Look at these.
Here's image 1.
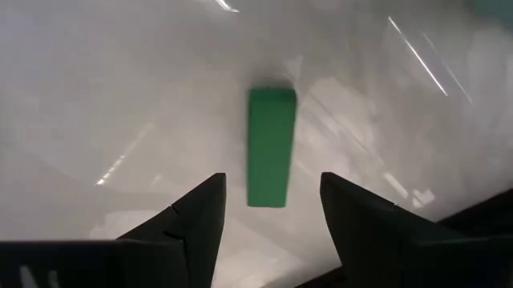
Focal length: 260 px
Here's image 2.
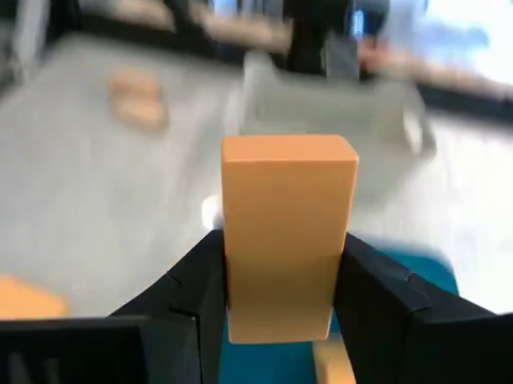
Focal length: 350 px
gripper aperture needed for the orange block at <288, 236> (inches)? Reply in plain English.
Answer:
The orange block at <288, 236> measures 1.2 inches across.
